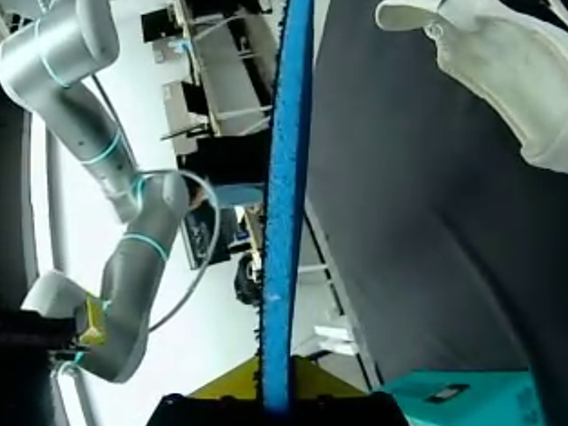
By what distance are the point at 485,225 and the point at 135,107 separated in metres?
3.975

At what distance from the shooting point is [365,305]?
34.55 inches

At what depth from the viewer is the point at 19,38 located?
15.76 inches

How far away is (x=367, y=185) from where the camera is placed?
0.709 m

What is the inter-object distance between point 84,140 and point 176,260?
9.320 feet

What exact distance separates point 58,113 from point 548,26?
58.9 cm

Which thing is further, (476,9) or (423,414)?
(423,414)

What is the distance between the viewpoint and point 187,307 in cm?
313.0

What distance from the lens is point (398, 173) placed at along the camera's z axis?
58.6cm

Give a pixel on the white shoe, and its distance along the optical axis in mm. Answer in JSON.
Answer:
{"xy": [519, 67], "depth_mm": 227}

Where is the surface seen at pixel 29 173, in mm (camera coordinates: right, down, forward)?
(-2364, -372, 2996)

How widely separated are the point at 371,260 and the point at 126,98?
3.800 metres

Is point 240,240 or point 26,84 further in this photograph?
point 240,240

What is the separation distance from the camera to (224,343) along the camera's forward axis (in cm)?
306.9

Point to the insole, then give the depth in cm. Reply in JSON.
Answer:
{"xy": [284, 220], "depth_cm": 8.0}

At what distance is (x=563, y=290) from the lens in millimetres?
307

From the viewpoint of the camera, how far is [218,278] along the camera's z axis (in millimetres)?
3268

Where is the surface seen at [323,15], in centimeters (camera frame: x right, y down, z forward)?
(26.1, -127.3, 223.0)

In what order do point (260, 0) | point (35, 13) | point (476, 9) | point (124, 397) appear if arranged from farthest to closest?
point (260, 0) → point (124, 397) → point (35, 13) → point (476, 9)
